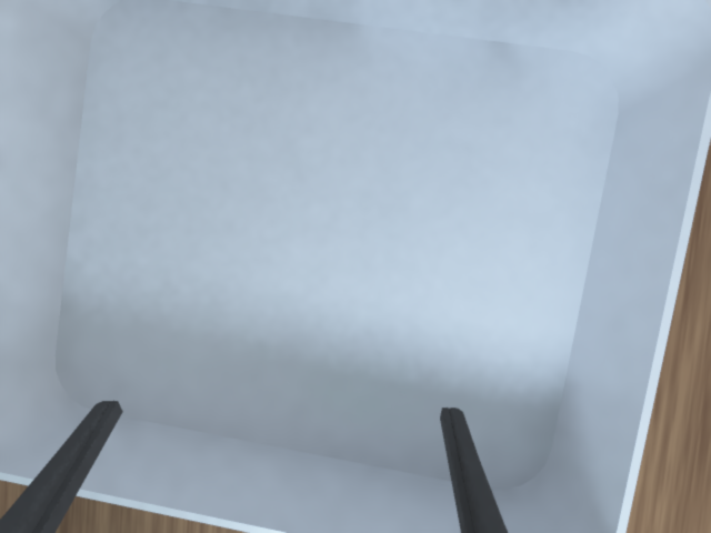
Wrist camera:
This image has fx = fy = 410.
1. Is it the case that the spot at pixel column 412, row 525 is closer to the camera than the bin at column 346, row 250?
yes
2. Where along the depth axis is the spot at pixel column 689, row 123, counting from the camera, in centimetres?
About 16.3 centimetres from the camera.
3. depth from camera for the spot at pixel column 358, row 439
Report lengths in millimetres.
About 240 millimetres from the camera.
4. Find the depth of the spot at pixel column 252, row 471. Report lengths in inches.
I'd estimate 8.5 inches.
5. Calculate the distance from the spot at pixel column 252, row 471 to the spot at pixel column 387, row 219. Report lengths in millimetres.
Just about 154 millimetres.
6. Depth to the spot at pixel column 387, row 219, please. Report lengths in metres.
Estimated at 0.232 metres.
